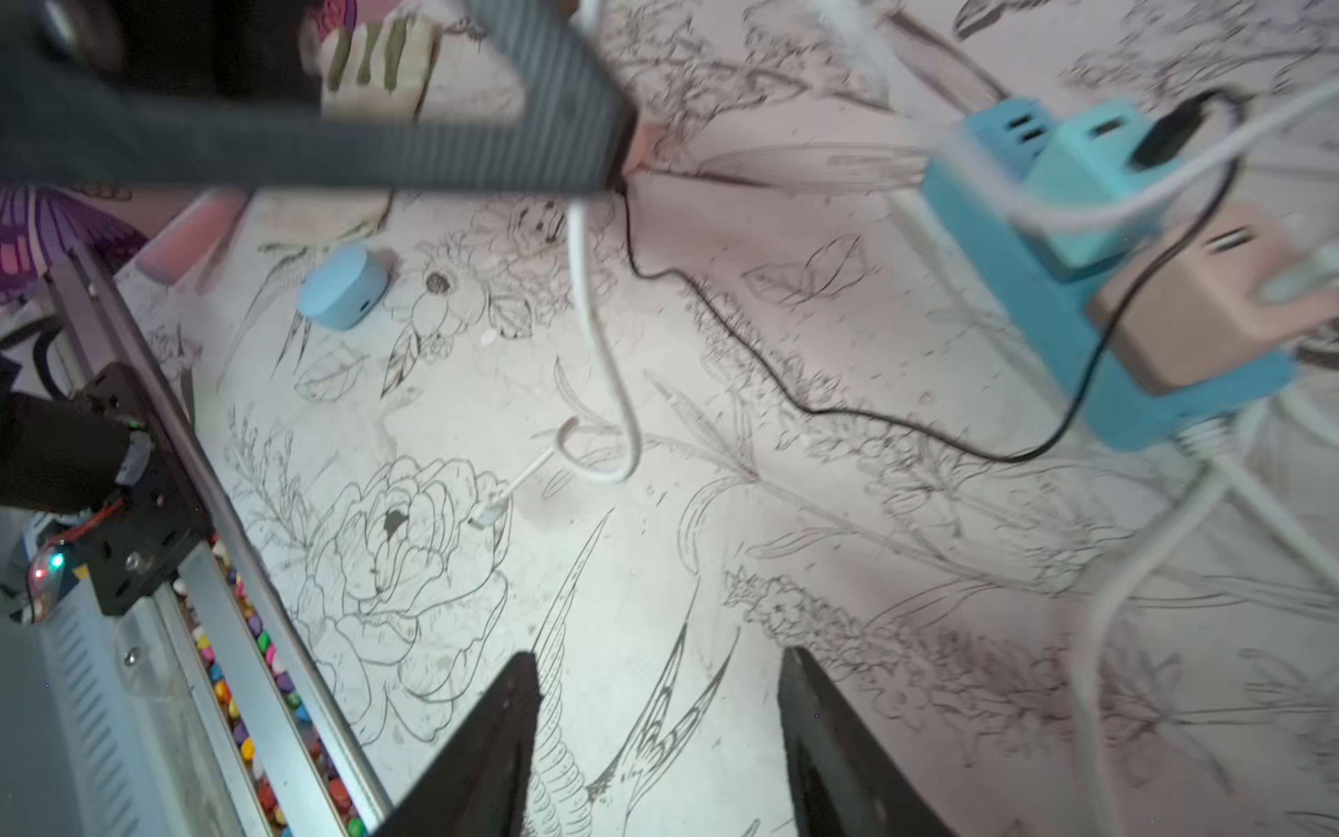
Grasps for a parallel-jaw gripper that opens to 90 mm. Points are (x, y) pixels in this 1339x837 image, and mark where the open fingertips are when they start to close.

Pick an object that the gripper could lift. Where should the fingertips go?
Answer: [[311, 332], [393, 256]]

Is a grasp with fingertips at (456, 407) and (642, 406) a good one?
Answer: No

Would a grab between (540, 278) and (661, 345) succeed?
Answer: Yes

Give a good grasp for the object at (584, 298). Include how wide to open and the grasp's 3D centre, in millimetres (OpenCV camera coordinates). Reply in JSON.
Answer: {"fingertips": [[550, 379], [633, 214]], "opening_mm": 48, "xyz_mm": [-17, -28, 122]}

